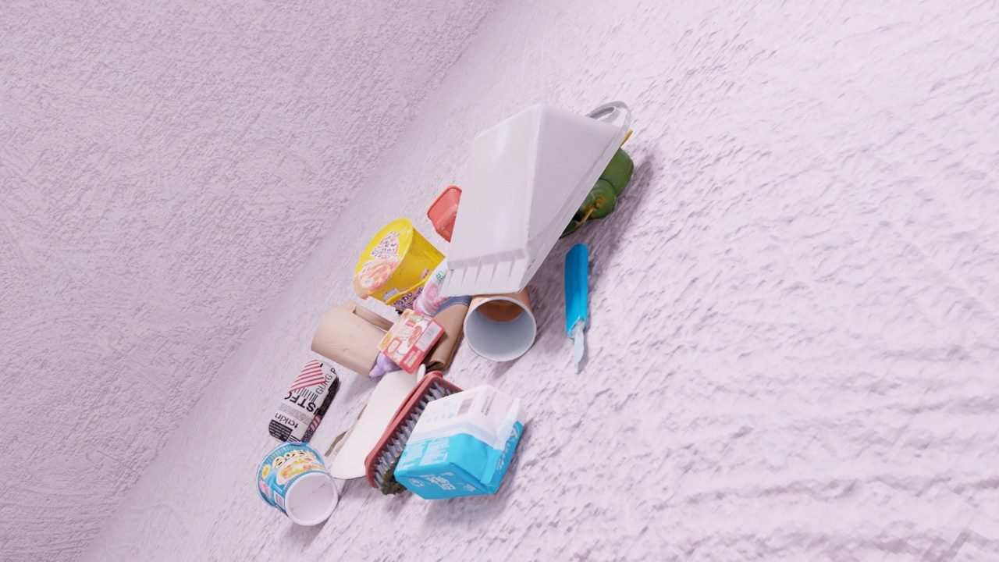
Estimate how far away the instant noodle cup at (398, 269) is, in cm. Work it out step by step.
Opposite edges: (410, 221), (359, 297)
Physical span parallel to the image plane ≈ 14.5 cm
Apparent span = sqrt((410 - 359)^2 + (297 - 221)^2) = 92 px
Focal length ≈ 720 px
Depth = focal length * physical span / apparent span = 720 * 14.5 / 92 = 113.5 cm
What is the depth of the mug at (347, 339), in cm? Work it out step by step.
Opposite edges: (319, 322), (379, 352)
Physical span parallel to the image plane ≈ 10.8 cm
Apparent span = sqrt((379 - 319)^2 + (352 - 322)^2) = 67 px
Depth = focal length * physical span / apparent span = 720 * 10.8 / 67 = 116.1 cm
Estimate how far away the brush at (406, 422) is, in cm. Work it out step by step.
Opposite edges: (441, 372), (376, 488)
Physical span parallel to the image plane ≈ 14.9 cm
Apparent span = sqrt((441 - 376)^2 + (488 - 372)^2) = 133 px
Depth = focal length * physical span / apparent span = 720 * 14.9 / 133 = 80.7 cm
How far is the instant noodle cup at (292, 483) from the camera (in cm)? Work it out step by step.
Opposite edges: (301, 442), (301, 525)
Physical span parallel to the image plane ≈ 11.3 cm
Apparent span = 525 - 442 = 83 px
Depth = focal length * physical span / apparent span = 720 * 11.3 / 83 = 98.0 cm
